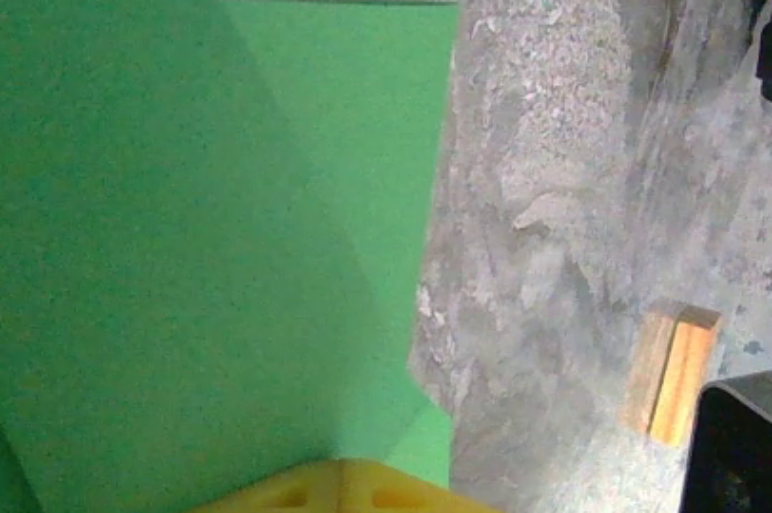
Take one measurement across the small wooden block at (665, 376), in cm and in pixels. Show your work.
Actual span ≈ 6.3 cm
Endpoints: (649, 435), (685, 307)
Span in pixels = √((685 - 649)² + (435 - 307)²) = 133 px
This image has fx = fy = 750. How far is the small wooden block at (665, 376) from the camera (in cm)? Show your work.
Depth = focal length × actual span / span in pixels = 750 × 6.3 / 133 = 35.5 cm
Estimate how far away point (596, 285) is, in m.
0.208
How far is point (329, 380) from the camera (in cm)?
8.5
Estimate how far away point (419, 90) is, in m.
0.096
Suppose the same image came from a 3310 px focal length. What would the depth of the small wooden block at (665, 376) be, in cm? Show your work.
Depth = focal length × actual span / span in pixels = 3310 × 6.3 / 133 = 156.8 cm
